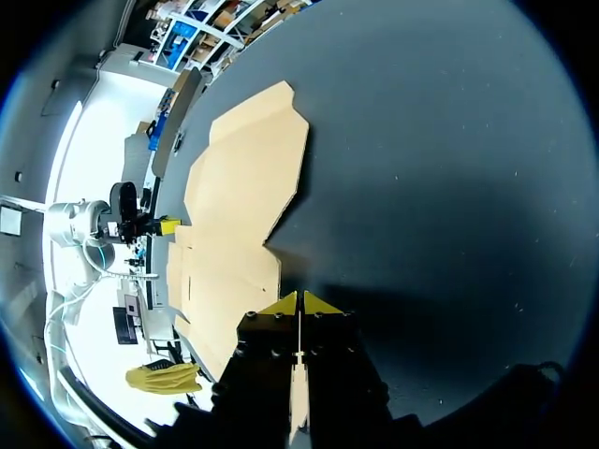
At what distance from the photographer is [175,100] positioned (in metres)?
1.35

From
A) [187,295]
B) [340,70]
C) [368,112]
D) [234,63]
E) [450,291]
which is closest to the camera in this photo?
[450,291]

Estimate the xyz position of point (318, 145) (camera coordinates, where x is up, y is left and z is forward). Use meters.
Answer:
(0.061, -0.013, 0.143)

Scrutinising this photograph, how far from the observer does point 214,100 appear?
0.36 metres

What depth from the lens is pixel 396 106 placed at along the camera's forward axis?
104mm

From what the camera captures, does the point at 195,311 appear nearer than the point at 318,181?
No

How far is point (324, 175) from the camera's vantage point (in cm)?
13.6

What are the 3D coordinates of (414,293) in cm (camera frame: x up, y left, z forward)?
(-3.6, -6.0, 8.8)

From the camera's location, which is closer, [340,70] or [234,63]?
[340,70]

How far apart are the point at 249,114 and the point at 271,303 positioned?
222mm

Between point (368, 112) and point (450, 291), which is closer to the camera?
point (450, 291)

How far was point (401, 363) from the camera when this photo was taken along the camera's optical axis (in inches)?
3.23

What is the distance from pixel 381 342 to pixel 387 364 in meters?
0.02

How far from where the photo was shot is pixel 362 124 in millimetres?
120

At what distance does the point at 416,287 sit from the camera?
3.43 inches

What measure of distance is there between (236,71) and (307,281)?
0.45 metres

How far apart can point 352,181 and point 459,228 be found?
0.236ft

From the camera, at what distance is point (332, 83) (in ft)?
0.46

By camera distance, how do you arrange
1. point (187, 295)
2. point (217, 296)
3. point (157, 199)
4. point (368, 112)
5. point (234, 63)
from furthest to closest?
1. point (157, 199)
2. point (234, 63)
3. point (187, 295)
4. point (217, 296)
5. point (368, 112)

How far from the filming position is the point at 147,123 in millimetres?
2130

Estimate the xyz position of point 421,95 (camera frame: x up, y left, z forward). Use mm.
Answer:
(85, -79, 91)

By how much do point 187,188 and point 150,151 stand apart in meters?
2.83

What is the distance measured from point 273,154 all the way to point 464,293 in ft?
0.59
